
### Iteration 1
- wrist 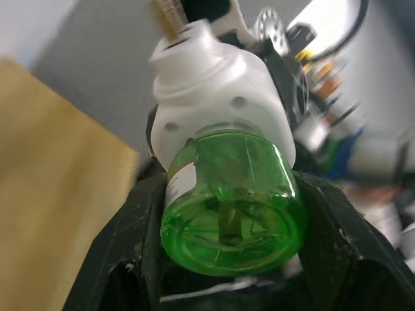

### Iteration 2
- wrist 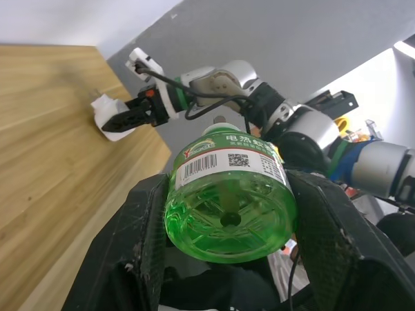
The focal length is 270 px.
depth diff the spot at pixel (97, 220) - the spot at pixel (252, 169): 0.301 m
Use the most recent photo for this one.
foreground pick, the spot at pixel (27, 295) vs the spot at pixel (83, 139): the spot at pixel (27, 295)
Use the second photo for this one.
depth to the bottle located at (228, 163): 0.080 m
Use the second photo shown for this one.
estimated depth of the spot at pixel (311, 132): 0.333 m
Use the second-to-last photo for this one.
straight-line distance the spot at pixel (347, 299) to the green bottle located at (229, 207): 0.034 m
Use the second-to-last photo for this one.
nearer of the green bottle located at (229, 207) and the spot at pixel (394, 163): the green bottle located at (229, 207)
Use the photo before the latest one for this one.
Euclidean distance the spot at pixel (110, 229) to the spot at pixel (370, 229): 0.062 m
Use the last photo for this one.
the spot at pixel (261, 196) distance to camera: 0.081 m
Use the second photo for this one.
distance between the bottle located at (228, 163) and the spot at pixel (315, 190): 0.025 m
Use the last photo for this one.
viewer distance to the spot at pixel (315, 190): 0.076 m
